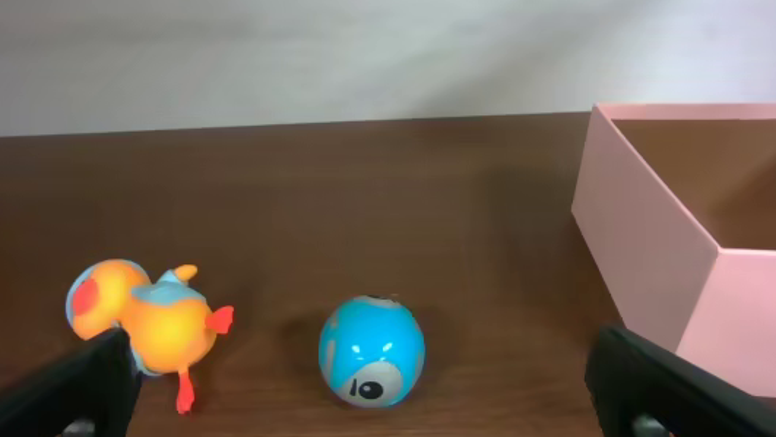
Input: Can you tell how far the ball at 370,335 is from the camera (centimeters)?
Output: 24
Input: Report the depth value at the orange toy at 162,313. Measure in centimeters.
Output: 27
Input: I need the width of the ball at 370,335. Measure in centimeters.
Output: 6
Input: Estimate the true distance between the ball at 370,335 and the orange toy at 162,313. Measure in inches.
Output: 5
